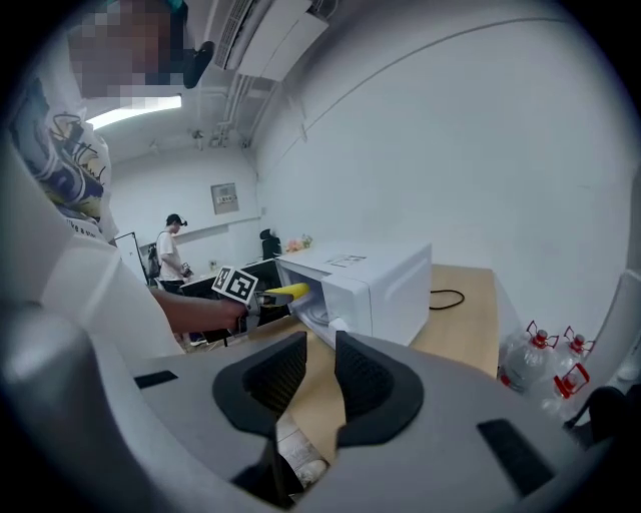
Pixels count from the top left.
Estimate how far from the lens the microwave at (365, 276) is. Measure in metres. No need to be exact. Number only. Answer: 0.23
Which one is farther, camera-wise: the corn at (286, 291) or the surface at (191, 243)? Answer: surface at (191, 243)
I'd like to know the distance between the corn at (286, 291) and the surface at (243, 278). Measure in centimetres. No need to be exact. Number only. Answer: 14
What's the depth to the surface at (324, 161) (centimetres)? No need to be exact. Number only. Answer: 130
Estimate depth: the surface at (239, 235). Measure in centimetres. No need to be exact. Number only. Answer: 282
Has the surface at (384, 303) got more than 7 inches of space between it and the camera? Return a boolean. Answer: True
